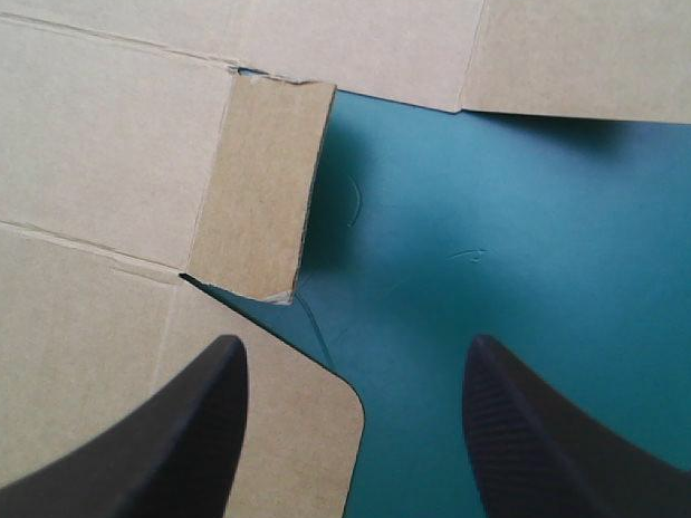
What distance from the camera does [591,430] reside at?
0.273 feet

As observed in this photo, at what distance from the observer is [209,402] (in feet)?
0.31

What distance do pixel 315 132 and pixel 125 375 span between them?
6.14 inches

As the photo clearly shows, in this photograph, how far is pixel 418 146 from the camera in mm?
241

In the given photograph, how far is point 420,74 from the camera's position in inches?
9.38

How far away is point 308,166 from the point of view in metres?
0.19

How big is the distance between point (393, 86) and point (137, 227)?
0.442 feet

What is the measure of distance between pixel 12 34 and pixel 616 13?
0.27 metres

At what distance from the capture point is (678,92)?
176 millimetres

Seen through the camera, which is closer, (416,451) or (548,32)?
(548,32)

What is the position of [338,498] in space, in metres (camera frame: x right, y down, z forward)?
(-0.003, 0.106, 0.253)

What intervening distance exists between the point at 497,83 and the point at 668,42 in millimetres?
63

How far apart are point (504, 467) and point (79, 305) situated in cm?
22.9

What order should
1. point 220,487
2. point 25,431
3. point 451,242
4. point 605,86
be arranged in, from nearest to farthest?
point 220,487 < point 605,86 < point 451,242 < point 25,431

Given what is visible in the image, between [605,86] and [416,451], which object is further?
[416,451]

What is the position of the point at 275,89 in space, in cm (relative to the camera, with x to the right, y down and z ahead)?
(-2.8, -6.6, 21.4)

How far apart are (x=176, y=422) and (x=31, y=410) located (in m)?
0.23

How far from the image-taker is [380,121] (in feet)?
0.80

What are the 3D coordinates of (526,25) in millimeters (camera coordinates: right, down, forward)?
(73, -95, 220)

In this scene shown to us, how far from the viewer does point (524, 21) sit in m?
0.22

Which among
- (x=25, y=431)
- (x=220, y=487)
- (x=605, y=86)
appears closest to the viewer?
(x=220, y=487)

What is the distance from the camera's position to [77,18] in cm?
26.1

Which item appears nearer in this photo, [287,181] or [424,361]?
[287,181]
